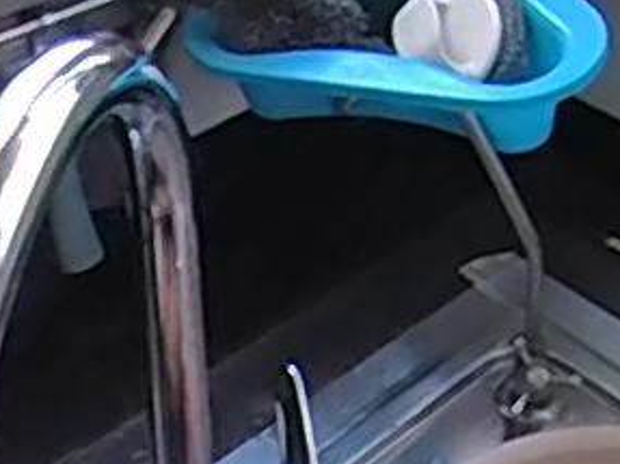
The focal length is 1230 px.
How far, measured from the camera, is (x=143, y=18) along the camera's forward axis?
723mm

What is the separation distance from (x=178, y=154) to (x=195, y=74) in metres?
0.320

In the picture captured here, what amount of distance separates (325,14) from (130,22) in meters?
0.124

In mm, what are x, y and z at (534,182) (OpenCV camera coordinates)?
(166, -36, 896)

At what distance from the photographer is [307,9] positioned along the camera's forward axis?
66.9 centimetres

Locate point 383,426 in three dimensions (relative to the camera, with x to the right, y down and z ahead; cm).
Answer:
(4.3, 11.3, 72.6)

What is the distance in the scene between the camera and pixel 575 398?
76.5 centimetres

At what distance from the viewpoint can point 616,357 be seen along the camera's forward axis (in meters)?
0.794

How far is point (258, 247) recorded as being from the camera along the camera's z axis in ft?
3.074

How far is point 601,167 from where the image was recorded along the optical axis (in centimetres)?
89.3

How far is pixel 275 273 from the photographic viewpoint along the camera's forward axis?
0.940 metres

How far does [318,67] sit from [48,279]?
205 millimetres

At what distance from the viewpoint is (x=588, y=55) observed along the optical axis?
623 millimetres

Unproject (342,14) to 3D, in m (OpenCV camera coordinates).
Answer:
(0.018, -0.120, 0.670)

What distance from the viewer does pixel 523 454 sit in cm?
70.8

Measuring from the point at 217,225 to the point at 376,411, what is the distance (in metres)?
0.251
